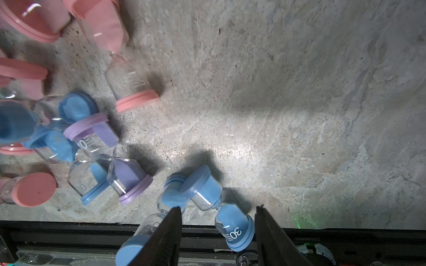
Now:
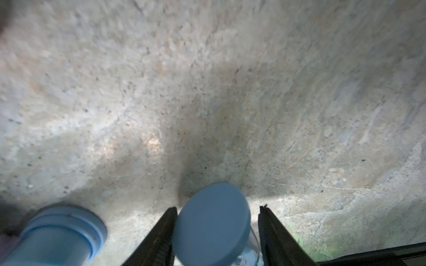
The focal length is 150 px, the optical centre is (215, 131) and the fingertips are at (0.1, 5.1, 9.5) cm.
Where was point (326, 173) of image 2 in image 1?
[299, 160]
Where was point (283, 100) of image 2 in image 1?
[266, 119]
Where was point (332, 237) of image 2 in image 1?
[314, 209]
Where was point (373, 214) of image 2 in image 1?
[343, 194]
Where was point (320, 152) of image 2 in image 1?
[292, 147]
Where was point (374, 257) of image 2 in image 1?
[354, 234]
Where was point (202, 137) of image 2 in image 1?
[227, 136]
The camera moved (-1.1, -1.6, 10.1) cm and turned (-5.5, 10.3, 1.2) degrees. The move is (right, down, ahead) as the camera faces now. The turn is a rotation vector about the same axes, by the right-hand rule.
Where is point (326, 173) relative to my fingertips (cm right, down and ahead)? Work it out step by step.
In image 1: (299, 160)
Lens distortion: small
Corrected for the turn = (299, 160) rotated by (5.5, -10.3, -1.2) degrees = (266, 142)
Shift in x = 266 - 326 = -60 px
Pixels from centre = 266 - 215 = 51 px
Depth = (focal length * move right - pixels from centre * move ahead) / shift = (150 * (-1.1) - 51 * 10.1) / (-60) = (-165 - 515.1) / (-60) = -680.1 / (-60) = 11.3 cm
Right of the camera: about 8.4 cm
Down from the camera: about 3.0 cm
Offset = (right, down, depth) - fingertips = (8.4, 3.0, 11.3) - (0.1, 5.1, 9.5) = (8.3, -2.1, 1.8) cm
Would closing now pinch that exact spot? no
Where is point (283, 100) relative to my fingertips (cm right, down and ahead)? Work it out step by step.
In image 1: (266, 119)
Lens distortion: small
Corrected for the turn = (266, 119) rotated by (5.5, -10.3, -1.2) degrees = (237, 104)
Shift in x = 237 - 283 = -46 px
Pixels from centre = 237 - 215 = 22 px
Depth = (focal length * move right - pixels from centre * move ahead) / shift = (150 * (-1.1) - 22 * 10.1) / (-46) = (-165 - 222.2) / (-46) = -387.2 / (-46) = 8.4 cm
Right of the camera = (x - centre x) * depth / focal length = (283 - 215) * 8.4 / 150 = 3.8 cm
Down from the camera = (y - centre y) * depth / focal length = (100 - 131) * 8.4 / 150 = -1.7 cm
Offset = (right, down, depth) - fingertips = (3.8, -1.7, 8.4) - (0.1, 5.1, 9.5) = (3.7, -6.8, -1.1) cm
Would closing now pinch that exact spot? no
